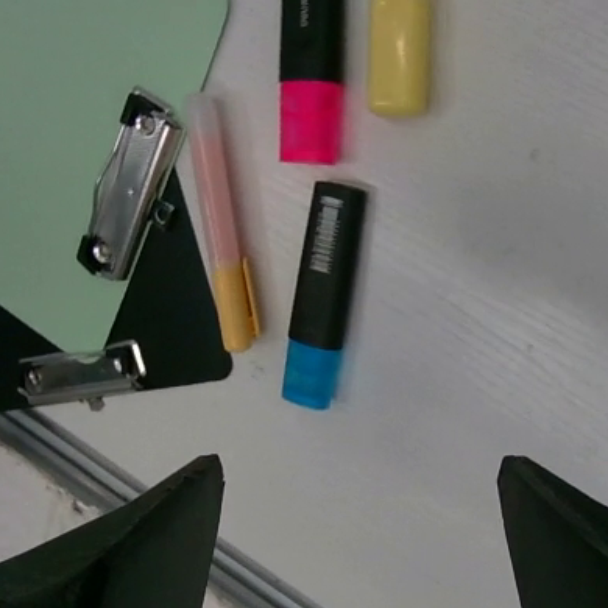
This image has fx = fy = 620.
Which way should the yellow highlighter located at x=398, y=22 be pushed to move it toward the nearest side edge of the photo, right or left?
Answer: Right.
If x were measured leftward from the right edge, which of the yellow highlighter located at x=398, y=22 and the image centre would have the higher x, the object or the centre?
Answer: The centre.
